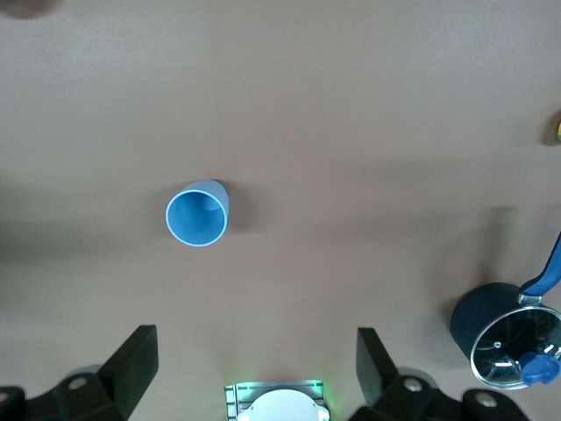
the blue cup at x=197, y=210 left/right of gripper	Left
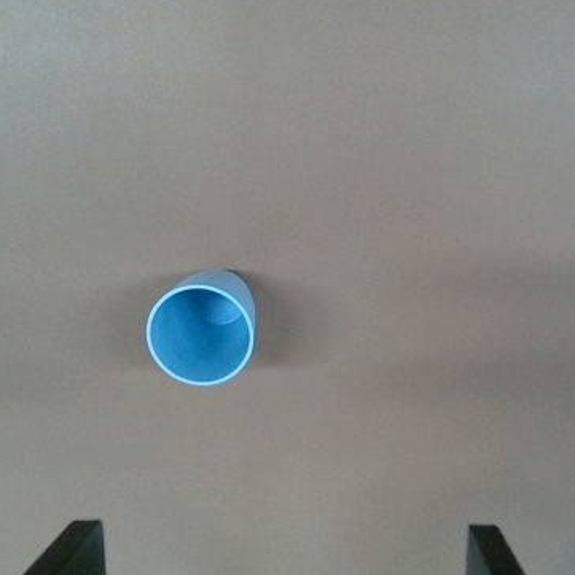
the blue cup at x=203, y=327 left/right of gripper	Left
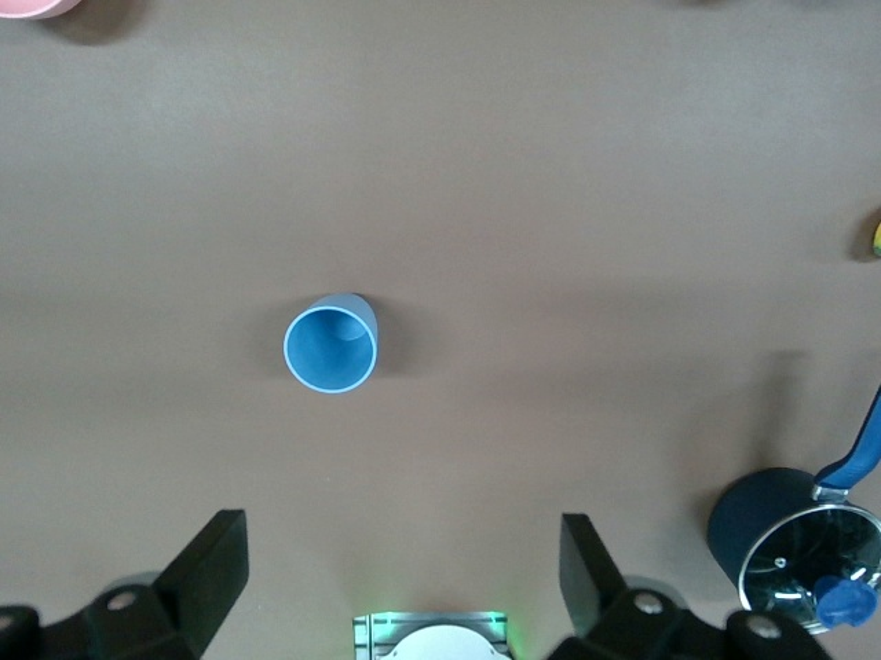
the blue cup at x=332, y=343 left/right of gripper	Left
